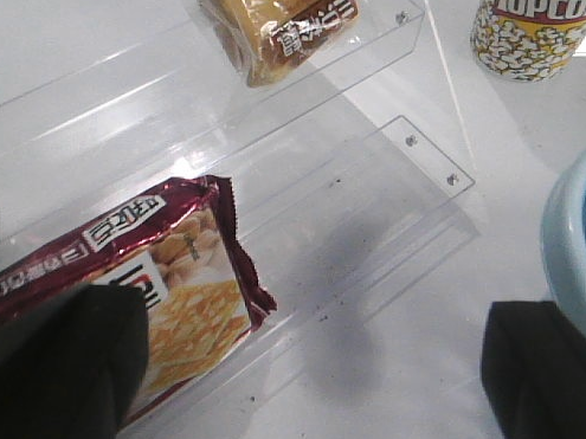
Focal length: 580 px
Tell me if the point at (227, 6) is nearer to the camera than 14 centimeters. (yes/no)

no

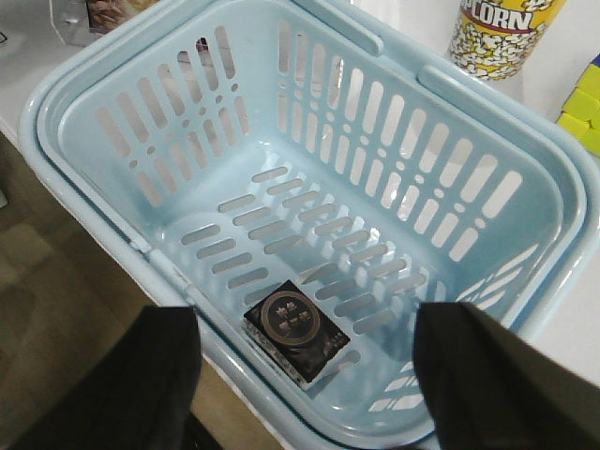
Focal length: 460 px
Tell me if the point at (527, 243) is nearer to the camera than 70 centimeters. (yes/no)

yes

